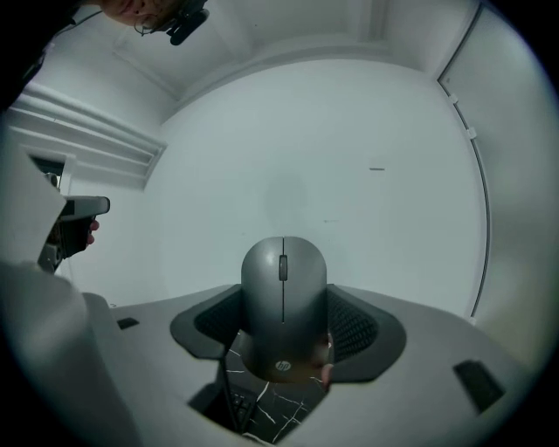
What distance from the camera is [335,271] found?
0.621m

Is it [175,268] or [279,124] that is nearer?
[279,124]

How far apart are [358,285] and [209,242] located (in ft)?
3.120

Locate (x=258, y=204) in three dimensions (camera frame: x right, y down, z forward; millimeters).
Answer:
(-132, -96, 749)

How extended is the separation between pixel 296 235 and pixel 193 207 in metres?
0.785

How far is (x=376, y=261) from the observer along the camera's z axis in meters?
0.560

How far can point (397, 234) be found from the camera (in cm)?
53.0

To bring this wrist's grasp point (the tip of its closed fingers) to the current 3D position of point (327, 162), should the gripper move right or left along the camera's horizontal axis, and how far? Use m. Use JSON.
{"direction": "right", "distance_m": 0.248}

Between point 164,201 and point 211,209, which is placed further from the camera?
point 164,201

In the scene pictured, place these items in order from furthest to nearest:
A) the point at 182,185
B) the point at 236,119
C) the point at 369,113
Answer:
the point at 182,185 > the point at 236,119 > the point at 369,113

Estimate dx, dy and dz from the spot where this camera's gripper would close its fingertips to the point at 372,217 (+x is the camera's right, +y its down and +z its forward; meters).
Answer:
(0.455, -0.070, 0.466)

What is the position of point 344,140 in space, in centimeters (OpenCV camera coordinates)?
(34.2, -43.8, 60.8)

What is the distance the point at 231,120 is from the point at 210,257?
1.010 metres

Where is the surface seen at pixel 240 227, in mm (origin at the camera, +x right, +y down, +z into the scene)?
(-244, 37, 781)

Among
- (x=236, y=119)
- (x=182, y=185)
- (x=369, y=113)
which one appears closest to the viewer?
(x=369, y=113)

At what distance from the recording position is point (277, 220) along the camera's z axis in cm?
71.6

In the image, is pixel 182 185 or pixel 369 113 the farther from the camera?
pixel 182 185

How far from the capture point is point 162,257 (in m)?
1.030

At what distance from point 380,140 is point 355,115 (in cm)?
21.0

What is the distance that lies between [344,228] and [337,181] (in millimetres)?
240

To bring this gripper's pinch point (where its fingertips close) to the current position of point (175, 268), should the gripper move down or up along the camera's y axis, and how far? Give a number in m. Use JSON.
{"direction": "down", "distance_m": 0.374}

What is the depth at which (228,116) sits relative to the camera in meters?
0.813

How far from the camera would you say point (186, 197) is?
0.908 meters

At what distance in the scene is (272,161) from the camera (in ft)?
2.374

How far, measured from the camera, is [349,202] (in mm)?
608

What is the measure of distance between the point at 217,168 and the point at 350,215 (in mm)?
872

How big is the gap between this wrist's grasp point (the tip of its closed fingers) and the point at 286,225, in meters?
0.598
